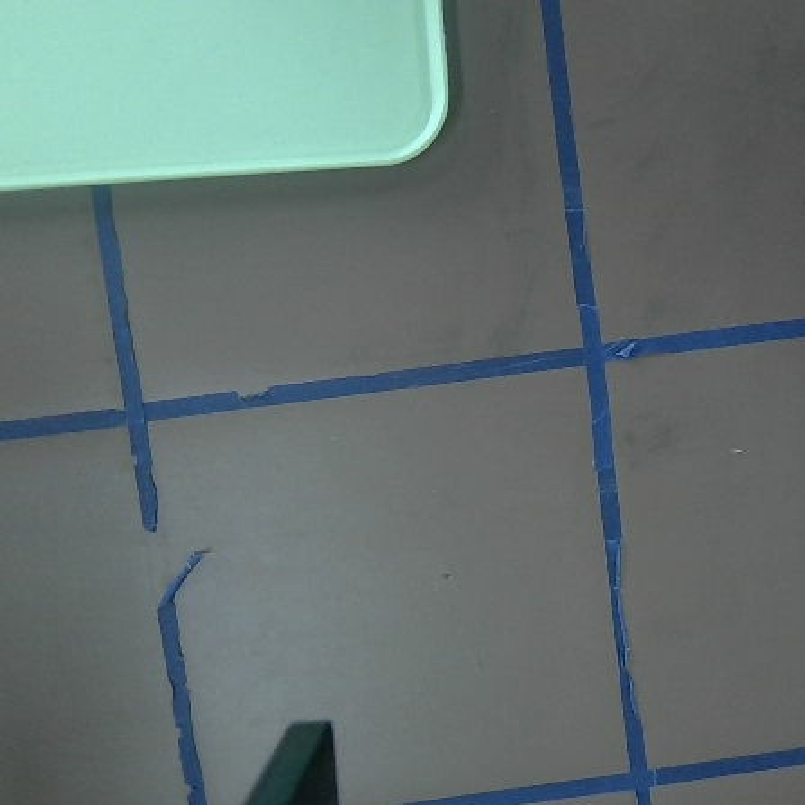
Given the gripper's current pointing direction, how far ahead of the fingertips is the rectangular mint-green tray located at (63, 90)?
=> 28.1 cm.
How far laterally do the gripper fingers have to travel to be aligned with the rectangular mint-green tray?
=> 24.7 cm left to line up with the rectangular mint-green tray.
